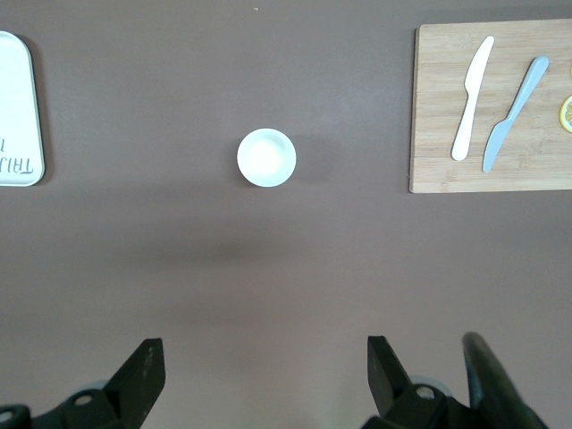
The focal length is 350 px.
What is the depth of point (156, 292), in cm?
57.7
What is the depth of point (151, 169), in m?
0.535
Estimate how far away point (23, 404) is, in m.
0.624
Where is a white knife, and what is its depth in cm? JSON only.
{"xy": [475, 73], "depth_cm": 48.8}
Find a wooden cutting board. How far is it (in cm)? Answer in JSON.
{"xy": [533, 161], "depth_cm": 51.6}
